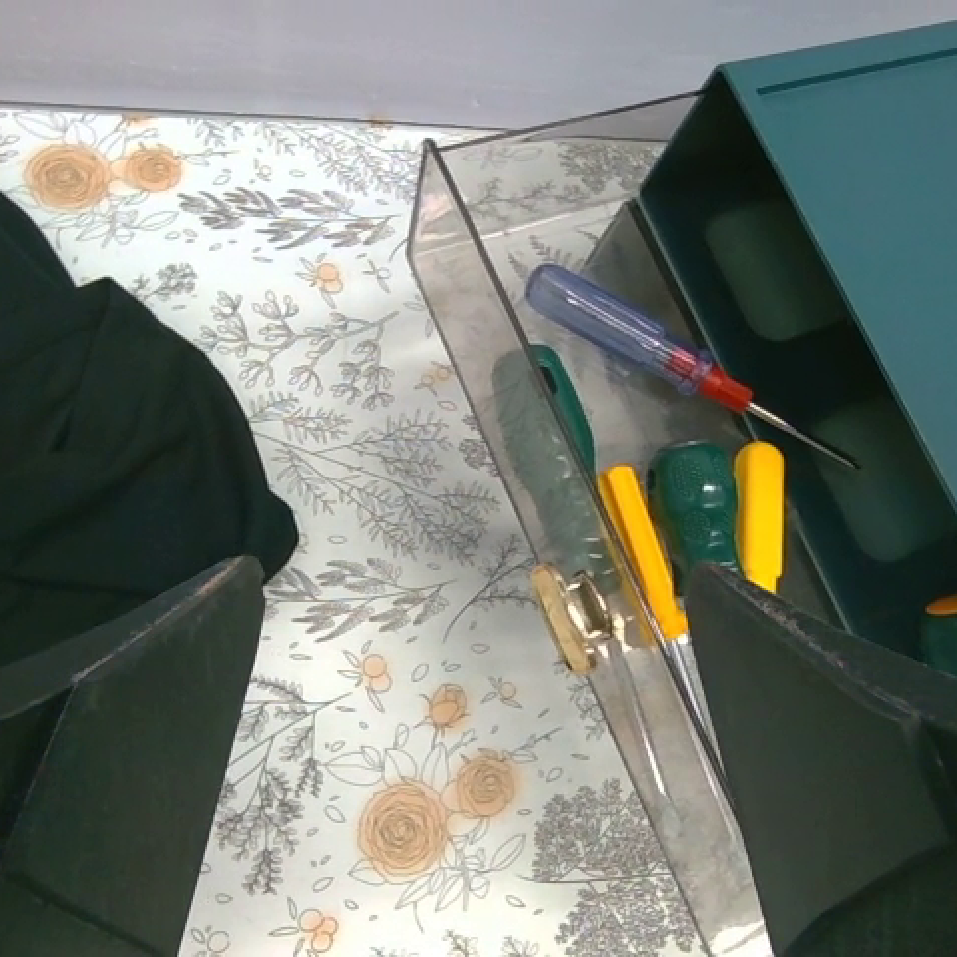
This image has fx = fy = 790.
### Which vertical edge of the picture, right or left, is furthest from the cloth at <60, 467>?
right

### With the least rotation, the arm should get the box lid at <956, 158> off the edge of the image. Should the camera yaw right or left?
left

